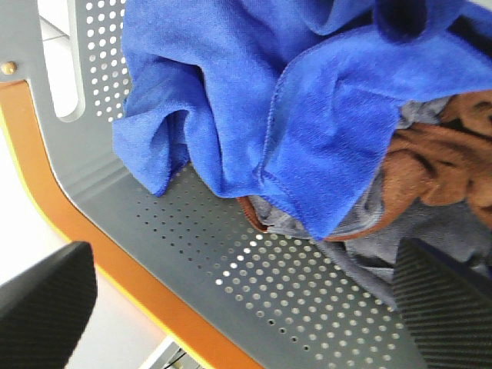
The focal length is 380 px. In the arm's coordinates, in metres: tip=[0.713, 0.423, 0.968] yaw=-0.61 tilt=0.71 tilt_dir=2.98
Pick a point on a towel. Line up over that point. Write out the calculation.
Towel: pixel (323, 115)
Spot straight below the gripper: (418, 86)
Error right in the picture ≈ -0.054 m
Error up in the picture ≈ -0.036 m
Picture right, in the arm's axes = (cos(yaw), sin(yaw)) = (cos(-0.61), sin(-0.61)) = (0.820, -0.573)
Picture up, in the arm's axes = (-sin(yaw), cos(yaw)) = (0.573, 0.820)
Move = error right × picture right + error up × picture up = -0.054 × (0.820, -0.573) + (-0.036) × (0.573, 0.820) = (-0.065, 0.001) m
Target = tip + move = (0.713, 0.423) + (-0.065, 0.001) = (0.648, 0.424) m
Length of the move = √((-0.065)² + 0.001²) = 0.065 m
Already lined up (within 0.02 m)? 0.065 ≥ 0.02, so no
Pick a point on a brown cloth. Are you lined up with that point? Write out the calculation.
Brown cloth: pixel (438, 165)
Spot straight below the gripper: (418, 86)
Error right in the picture ≈ 0.027 m
Error up in the picture ≈ -0.052 m
Picture right, in the arm's axes = (cos(yaw), sin(yaw)) = (cos(-0.61), sin(-0.61)) = (0.820, -0.573)
Picture up, in the arm's axes = (-sin(yaw), cos(yaw)) = (0.573, 0.820)
Move = error right × picture right + error up × picture up = 0.027 × (0.820, -0.573) + (-0.052) × (0.573, 0.820) = (-0.008, -0.058) m
Target = tip + move = (0.713, 0.423) + (-0.008, -0.058) = (0.705, 0.365) m
Length of the move = √((-0.008)² + (-0.058)²) = 0.059 m
Lined up (within 0.02 m)? 0.059 ≥ 0.02, so no
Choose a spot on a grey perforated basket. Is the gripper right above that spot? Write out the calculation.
Grey perforated basket: pixel (231, 254)
Spot straight below the gripper: (418, 86)
Error right in the picture ≈ -0.092 m
Error up in the picture ≈ -0.164 m
Picture right, in the arm's axes = (cos(yaw), sin(yaw)) = (cos(-0.61), sin(-0.61)) = (0.820, -0.573)
Picture up, in the arm's axes = (-sin(yaw), cos(yaw)) = (0.573, 0.820)
Move = error right × picture right + error up × picture up = -0.092 × (0.820, -0.573) + (-0.164) × (0.573, 0.820) = (-0.169, -0.082) m
Target = tip + move = (0.713, 0.423) + (-0.169, -0.082) = (0.544, 0.341) m
Length of the move = √((-0.169)² + (-0.082)²) = 0.188 m
Lined up (within 0.02 m)? 0.188 ≥ 0.02, so no
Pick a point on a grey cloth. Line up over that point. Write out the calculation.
Grey cloth: pixel (369, 246)
Spot straight below the gripper: (418, 86)
Error right in the picture ≈ 0.005 m, ignoring height (the point only appears left of the landing spot because of the viewpoint)
Error up in the picture ≈ -0.128 m
Picture right, in the arm's axes = (cos(yaw), sin(yaw)) = (cos(-0.61), sin(-0.61)) = (0.820, -0.573)
Picture up, in the arm's axes = (-sin(yaw), cos(yaw)) = (0.573, 0.820)
Move = error right × picture right + error up × picture up = 0.005 × (0.820, -0.573) + (-0.128) × (0.573, 0.820) = (-0.069, -0.108) m
Target = tip + move = (0.713, 0.423) + (-0.069, -0.108) = (0.644, 0.315) m
Length of the move = √((-0.069)² + (-0.108)²) = 0.128 m
Already lined up (within 0.02 m)? 0.128 ≥ 0.02, so no
